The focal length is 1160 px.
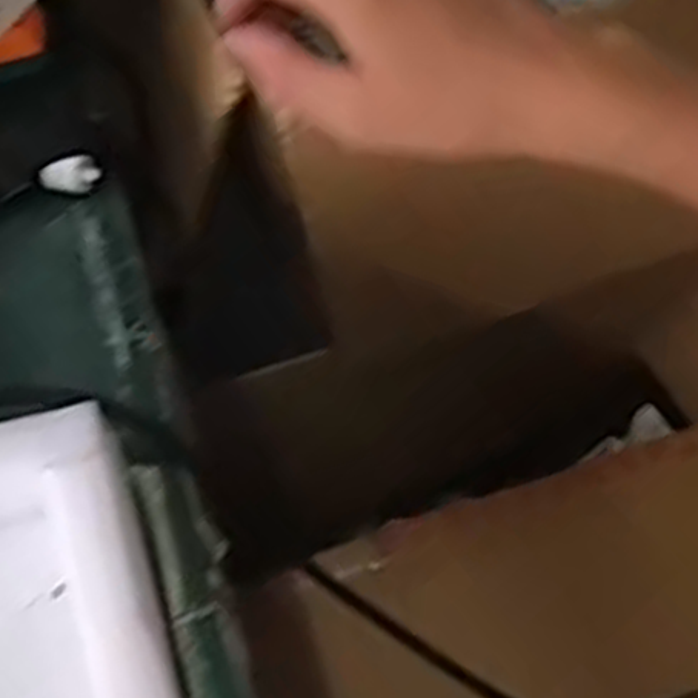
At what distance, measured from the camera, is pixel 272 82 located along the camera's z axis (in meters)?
0.40

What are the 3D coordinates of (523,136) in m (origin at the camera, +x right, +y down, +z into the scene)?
(0.059, -0.072, 0.386)

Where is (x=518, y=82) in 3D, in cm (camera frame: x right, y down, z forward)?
(5.6, -8.8, 37.4)

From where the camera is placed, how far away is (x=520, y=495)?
61.2 centimetres

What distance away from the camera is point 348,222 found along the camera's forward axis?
1.912 feet

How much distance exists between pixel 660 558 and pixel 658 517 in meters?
0.02

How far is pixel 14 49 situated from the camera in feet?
1.77

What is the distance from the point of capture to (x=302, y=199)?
22.72 inches

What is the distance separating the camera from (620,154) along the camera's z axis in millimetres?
380

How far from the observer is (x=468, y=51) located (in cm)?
37.4

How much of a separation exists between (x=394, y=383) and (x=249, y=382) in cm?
8.4

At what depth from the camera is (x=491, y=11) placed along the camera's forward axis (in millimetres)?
374

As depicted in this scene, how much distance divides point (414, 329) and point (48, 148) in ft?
0.76

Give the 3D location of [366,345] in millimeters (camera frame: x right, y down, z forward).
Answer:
(10, -3, 652)

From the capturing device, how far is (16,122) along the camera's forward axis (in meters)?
0.52
